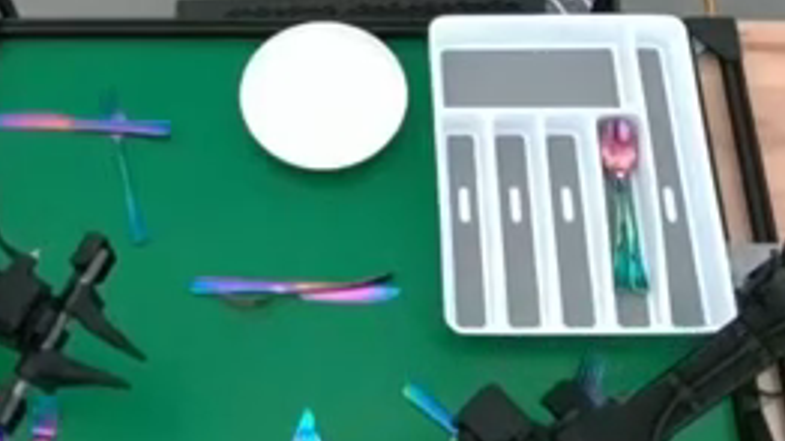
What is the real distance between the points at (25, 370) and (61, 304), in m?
0.06
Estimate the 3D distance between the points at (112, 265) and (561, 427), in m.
0.42
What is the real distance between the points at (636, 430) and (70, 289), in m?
0.47
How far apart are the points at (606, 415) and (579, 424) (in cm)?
2.2
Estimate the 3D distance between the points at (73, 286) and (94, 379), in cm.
8.4
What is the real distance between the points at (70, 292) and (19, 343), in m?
0.06
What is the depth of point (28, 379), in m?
0.78
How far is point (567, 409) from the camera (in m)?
0.90
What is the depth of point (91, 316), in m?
0.81
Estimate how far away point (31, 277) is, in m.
0.76
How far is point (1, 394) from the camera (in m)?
0.77
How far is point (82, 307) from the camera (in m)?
0.81
